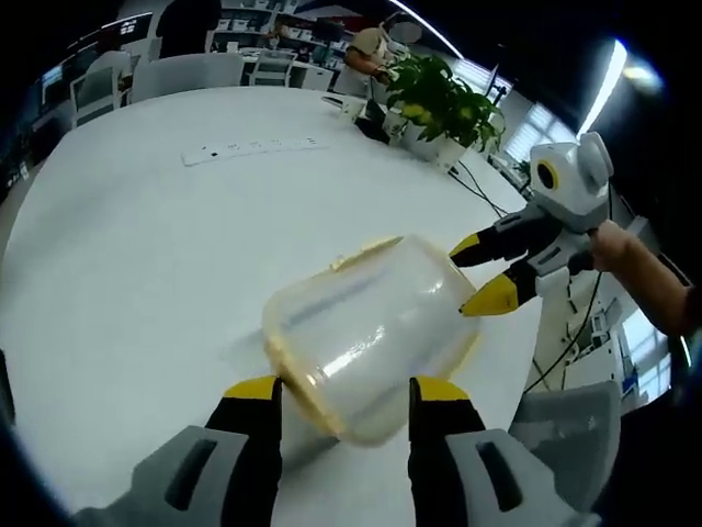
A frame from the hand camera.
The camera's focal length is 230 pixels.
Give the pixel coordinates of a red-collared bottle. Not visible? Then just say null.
null
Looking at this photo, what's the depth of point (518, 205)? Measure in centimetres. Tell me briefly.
Around 93.0 cm.
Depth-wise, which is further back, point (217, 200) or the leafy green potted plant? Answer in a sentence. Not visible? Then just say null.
My answer is the leafy green potted plant.
